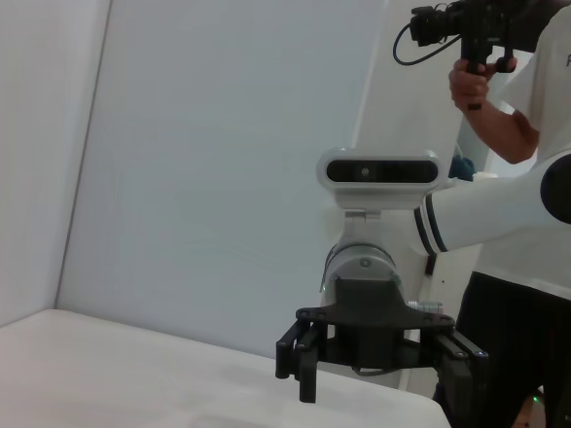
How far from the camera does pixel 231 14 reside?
2.698ft

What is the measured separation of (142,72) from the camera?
2.737 feet

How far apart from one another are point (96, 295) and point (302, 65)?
0.44m

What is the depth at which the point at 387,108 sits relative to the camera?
1.83m

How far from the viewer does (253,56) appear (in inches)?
32.39

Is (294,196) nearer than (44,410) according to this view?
No

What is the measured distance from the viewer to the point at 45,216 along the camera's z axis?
0.78 meters

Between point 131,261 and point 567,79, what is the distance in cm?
79.2

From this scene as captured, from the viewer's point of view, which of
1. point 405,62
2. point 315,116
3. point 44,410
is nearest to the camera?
point 44,410

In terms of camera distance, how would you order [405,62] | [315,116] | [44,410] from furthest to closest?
1. [405,62]
2. [315,116]
3. [44,410]

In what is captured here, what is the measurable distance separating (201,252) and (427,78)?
1.20 metres

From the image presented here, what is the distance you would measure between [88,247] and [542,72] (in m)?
0.84

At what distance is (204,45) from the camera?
0.83 meters

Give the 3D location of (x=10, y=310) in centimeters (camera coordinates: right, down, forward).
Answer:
(-34.8, 12.3, 74.8)

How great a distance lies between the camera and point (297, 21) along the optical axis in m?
0.82

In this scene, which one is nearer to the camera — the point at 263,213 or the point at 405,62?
the point at 263,213

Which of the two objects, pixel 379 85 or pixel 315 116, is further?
pixel 379 85

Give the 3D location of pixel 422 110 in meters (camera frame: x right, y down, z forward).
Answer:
(0.417, -0.316, 1.823)

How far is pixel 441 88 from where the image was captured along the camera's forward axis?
1.81m

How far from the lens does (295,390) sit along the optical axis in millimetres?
763

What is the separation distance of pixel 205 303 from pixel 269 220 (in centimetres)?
15.7

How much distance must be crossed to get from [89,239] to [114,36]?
0.953 ft

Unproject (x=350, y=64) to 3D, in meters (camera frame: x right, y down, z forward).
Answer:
(0.089, -0.204, 0.816)
